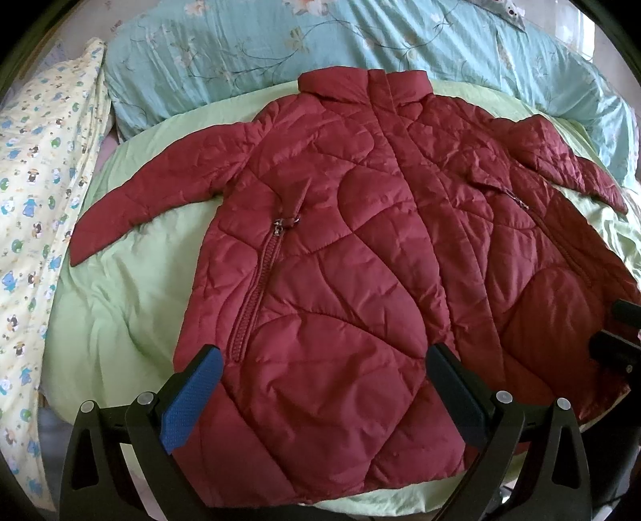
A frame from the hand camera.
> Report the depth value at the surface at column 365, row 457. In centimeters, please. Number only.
16.8
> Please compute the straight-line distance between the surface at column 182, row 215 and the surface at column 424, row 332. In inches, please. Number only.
15.8
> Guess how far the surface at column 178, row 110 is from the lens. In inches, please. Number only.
20.9
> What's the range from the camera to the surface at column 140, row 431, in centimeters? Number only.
4.9
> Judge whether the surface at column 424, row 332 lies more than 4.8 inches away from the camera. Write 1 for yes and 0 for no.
1
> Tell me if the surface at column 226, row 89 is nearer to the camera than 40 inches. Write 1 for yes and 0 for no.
1
